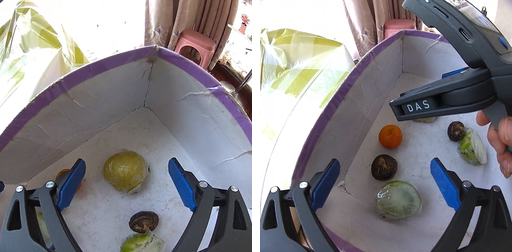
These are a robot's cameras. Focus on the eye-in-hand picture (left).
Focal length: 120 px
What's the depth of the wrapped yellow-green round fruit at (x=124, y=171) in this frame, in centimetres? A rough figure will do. 14cm
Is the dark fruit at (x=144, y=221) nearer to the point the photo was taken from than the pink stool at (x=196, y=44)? yes
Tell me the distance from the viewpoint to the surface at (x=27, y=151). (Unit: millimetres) 105mm
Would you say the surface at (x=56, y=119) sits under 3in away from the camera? no
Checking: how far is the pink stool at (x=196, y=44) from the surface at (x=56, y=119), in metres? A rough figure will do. 0.93m
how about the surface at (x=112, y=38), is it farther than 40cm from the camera yes
